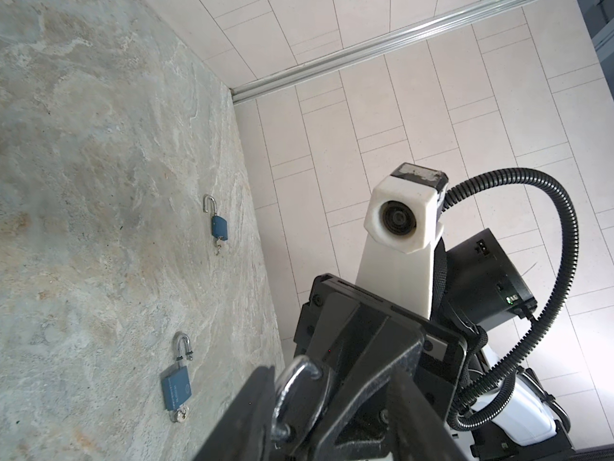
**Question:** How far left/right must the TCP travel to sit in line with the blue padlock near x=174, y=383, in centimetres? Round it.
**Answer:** Something like 19 cm to the left.

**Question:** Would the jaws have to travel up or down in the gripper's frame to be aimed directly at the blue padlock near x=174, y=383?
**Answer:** Move the gripper down.

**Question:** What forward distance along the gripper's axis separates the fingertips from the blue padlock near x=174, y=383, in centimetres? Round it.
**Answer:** 19 cm in the pointing direction.

